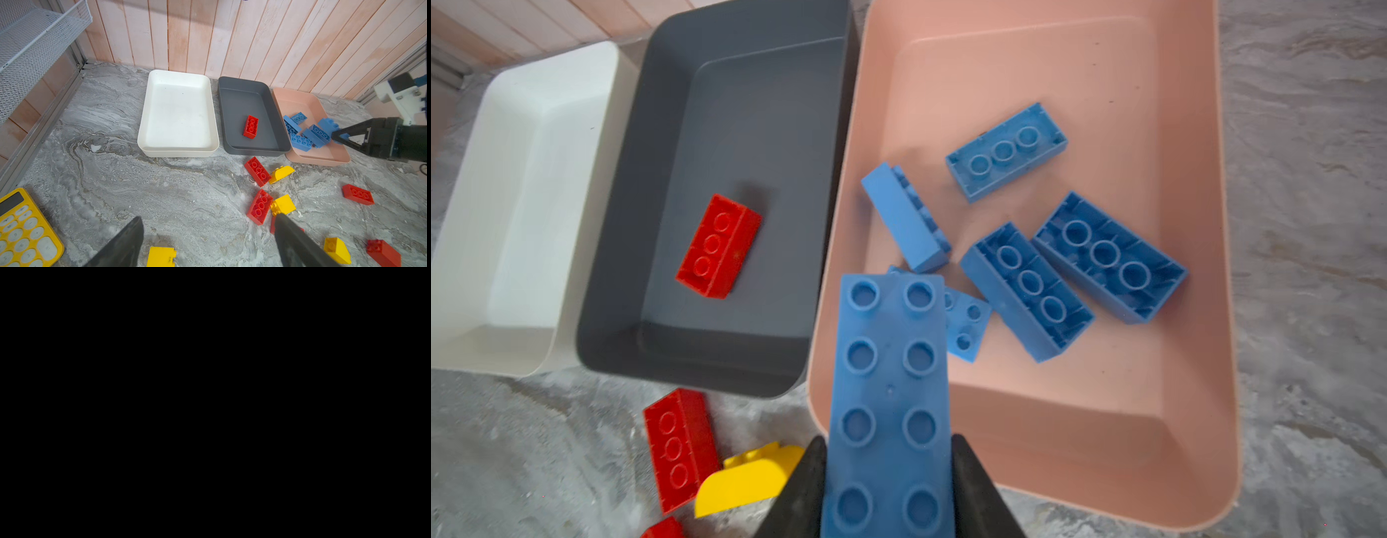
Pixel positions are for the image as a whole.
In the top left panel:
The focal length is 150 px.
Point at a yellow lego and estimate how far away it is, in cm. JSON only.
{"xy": [160, 256], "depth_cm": 23.9}
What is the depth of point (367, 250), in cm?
33.6
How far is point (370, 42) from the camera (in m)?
0.533
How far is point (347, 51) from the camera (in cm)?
55.5
